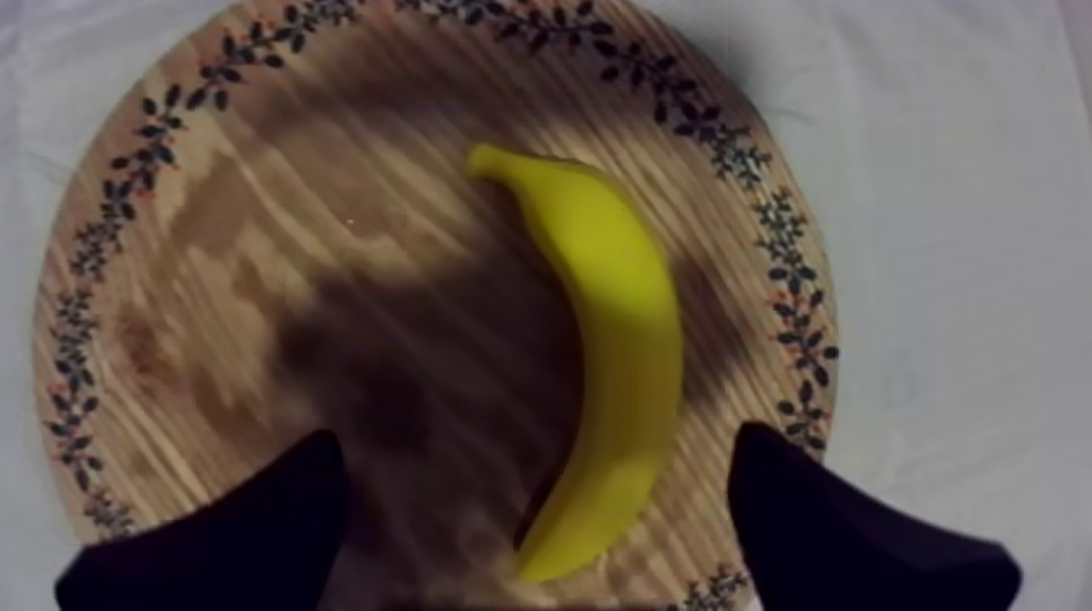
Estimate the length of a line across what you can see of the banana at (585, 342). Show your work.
Real size ≈ 12.3 cm
Edges: (564, 161), (610, 545)
Size in pixels = √((610 − 564)² + (545 − 161)²) = 387 px
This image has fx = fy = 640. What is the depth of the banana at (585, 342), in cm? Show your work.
Distance = focal length × real size / size in pixels = 640 × 12.3 / 387 = 20.3 cm
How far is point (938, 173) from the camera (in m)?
0.24
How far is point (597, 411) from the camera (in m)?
0.19
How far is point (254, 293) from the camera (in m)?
0.20
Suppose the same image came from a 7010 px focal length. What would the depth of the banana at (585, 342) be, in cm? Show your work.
Distance = focal length × real size / size in pixels = 7010 × 12.3 / 387 = 222.8 cm
